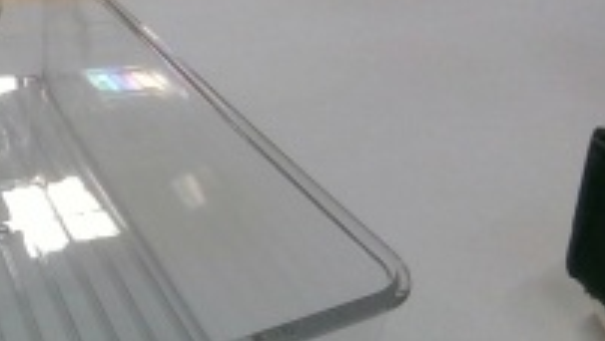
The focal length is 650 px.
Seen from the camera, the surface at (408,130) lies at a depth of 13.4 inches.
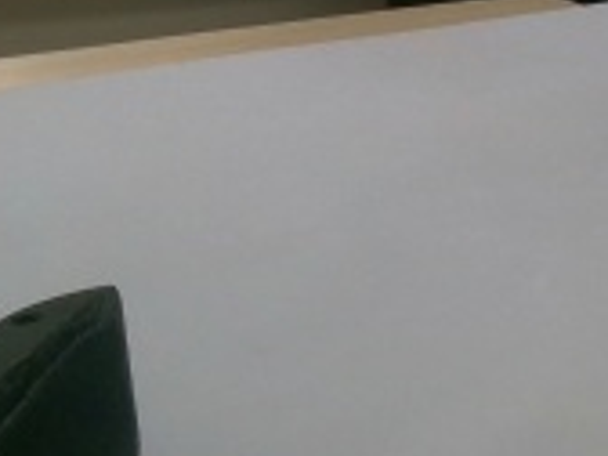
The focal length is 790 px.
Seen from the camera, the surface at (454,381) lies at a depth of 9.0 inches.
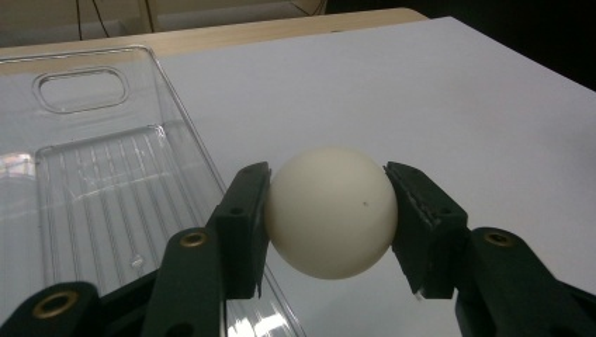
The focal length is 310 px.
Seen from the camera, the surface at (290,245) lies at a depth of 3.2 inches.
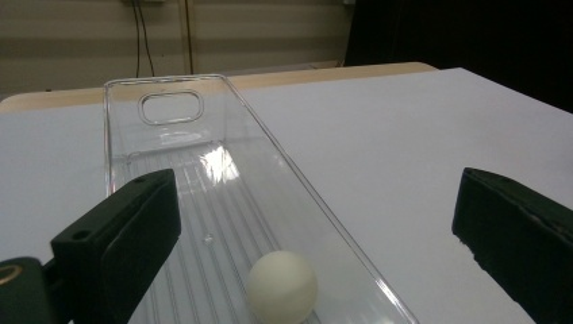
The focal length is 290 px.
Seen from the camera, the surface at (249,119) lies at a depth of 9.0 inches.
